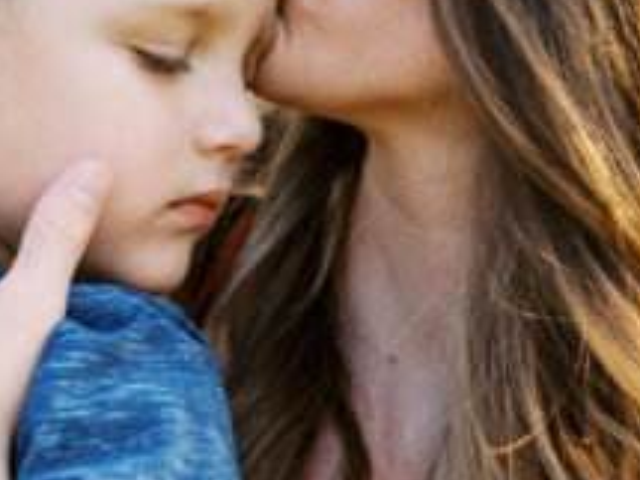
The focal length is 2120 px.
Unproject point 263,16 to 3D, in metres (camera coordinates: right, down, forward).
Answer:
(-0.05, -0.20, 1.89)

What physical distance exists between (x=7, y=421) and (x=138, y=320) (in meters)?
0.13

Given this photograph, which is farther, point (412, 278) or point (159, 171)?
point (412, 278)

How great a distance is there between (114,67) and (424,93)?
382 mm

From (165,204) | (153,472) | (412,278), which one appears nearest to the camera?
(153,472)

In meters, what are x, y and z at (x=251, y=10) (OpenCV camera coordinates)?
(-0.06, -0.20, 1.85)

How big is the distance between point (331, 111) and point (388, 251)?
28 centimetres

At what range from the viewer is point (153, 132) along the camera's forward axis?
1773 mm

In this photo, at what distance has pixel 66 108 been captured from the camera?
1748 mm

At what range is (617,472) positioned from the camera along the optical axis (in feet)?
6.36

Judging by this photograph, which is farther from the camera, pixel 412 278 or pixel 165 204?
pixel 412 278

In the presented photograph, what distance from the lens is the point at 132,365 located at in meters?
1.65

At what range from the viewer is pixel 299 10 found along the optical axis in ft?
6.38

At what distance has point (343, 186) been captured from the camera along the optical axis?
2.35m

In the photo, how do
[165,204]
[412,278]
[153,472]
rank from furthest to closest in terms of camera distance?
[412,278] > [165,204] > [153,472]

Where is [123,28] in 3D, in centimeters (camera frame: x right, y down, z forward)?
(-16, -17, 175)

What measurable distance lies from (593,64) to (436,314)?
44cm

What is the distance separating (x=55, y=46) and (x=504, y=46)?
41 cm

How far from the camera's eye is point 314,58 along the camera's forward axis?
195cm

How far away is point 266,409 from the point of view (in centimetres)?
218

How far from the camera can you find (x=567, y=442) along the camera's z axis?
193cm

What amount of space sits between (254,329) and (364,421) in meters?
0.15
